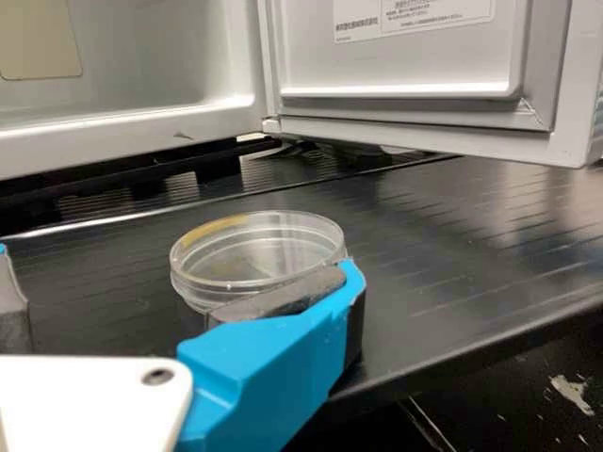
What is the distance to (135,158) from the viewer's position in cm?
41.9

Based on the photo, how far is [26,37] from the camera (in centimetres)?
56.6

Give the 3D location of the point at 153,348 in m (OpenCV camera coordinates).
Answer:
(-0.062, 0.054, 0.183)

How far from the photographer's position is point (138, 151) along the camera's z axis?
1.344 feet

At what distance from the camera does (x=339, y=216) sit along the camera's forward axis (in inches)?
12.77

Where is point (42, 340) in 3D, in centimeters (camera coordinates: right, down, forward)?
(-11.6, 5.4, 19.4)

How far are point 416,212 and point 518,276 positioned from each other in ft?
0.36

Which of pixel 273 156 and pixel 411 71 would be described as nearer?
pixel 411 71

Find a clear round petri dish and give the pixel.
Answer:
[257, 257]

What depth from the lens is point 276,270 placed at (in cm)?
23.1

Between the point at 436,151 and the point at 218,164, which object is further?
the point at 218,164

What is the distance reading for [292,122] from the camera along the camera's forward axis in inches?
18.88

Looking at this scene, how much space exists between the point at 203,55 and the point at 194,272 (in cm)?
41.2

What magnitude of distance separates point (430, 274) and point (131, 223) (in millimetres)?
238

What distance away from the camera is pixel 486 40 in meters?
0.27

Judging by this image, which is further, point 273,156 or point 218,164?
point 273,156

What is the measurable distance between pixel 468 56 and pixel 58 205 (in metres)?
0.35

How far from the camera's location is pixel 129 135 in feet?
1.31
